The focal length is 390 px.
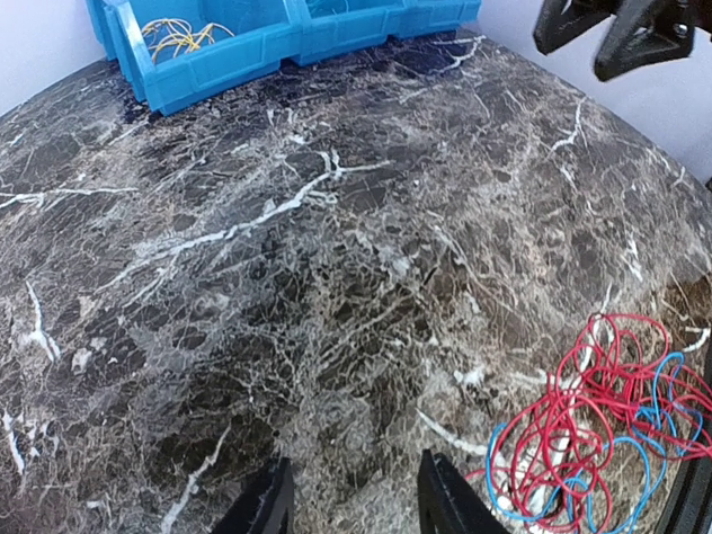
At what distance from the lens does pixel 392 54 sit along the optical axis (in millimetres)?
401

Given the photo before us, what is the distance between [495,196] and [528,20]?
1.364 feet

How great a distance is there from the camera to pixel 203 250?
0.228 meters

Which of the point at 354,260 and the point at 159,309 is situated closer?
the point at 159,309

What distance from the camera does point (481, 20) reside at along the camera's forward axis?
1.741ft

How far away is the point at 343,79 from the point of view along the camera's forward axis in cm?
35.6

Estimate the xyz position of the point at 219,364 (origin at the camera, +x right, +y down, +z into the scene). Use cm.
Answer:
(-7.2, 5.1, 19.1)

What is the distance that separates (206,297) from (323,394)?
8.7cm

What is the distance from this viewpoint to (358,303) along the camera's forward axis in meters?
0.220

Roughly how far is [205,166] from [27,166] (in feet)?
0.617

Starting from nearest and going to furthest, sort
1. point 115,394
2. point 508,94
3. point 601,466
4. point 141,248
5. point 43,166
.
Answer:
point 601,466 → point 115,394 → point 141,248 → point 43,166 → point 508,94

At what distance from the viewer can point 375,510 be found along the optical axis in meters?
0.159

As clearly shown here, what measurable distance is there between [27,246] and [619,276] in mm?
451

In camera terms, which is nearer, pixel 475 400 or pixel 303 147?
pixel 475 400

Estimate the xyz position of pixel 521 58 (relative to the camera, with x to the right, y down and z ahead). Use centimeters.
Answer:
(23.5, -29.5, 45.9)

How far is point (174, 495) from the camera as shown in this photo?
0.492ft

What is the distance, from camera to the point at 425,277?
23.5 cm

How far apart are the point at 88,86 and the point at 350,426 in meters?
0.435

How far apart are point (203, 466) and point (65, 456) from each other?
81mm

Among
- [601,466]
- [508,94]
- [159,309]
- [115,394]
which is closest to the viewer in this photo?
[601,466]

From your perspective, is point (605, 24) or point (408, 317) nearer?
point (408, 317)

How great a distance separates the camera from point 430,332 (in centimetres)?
21.5

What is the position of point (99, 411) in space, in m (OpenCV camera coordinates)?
(-0.137, 0.077, 0.165)
